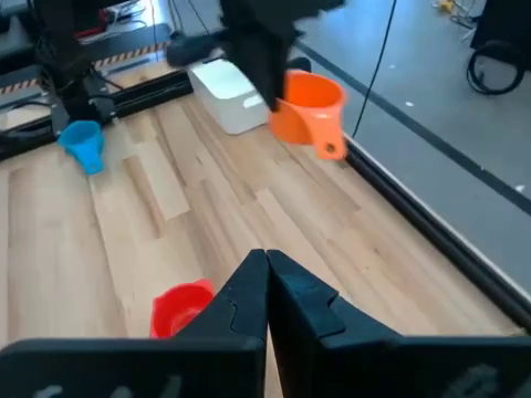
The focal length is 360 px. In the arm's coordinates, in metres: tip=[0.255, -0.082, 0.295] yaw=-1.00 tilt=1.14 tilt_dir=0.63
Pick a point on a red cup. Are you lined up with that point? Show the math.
Red cup: at (179, 304)
Where the gripper would land if it went straight down: below the picture
Error right in the picture: about -0.108 m
Error up in the picture: about 0.137 m
Picture right, in the arm's axes = (cos(yaw), sin(yaw)) = (cos(-1.00), sin(-1.00)) = (0.540, -0.841)
Picture up, in the arm's axes = (-sin(yaw), cos(yaw)) = (0.841, 0.540)
Move = error right * picture right + error up * picture up = -0.108 * (0.540, -0.841) + 0.137 * (0.841, 0.540) = (0.057, 0.165) m
Target = tip + move = (0.255, -0.082) + (0.057, 0.165) = (0.312, 0.083) m
Length of the move = sqrt(0.057^2 + 0.165^2) = 0.175 m
Lined up (within 0.02 m)? 0.175 >= 0.02, so no
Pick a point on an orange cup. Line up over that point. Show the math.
Orange cup: at (305, 121)
Where the gripper would land if it went straight down: below the picture
Error right in the picture: about 0.046 m
Error up in the picture: about 0.244 m
Picture right, in the arm's axes = (cos(yaw), sin(yaw)) = (cos(-1.00), sin(-1.00)) = (0.540, -0.841)
Picture up, in the arm's axes = (-sin(yaw), cos(yaw)) = (0.841, 0.540)
Move = error right * picture right + error up * picture up = 0.046 * (0.540, -0.841) + 0.244 * (0.841, 0.540) = (0.230, 0.093) m
Target = tip + move = (0.255, -0.082) + (0.230, 0.093) = (0.485, 0.011) m
Length of the move = sqrt(0.230^2 + 0.093^2) = 0.248 m
Lined up before the move (within 0.02 m)? 0.248 >= 0.02, so no
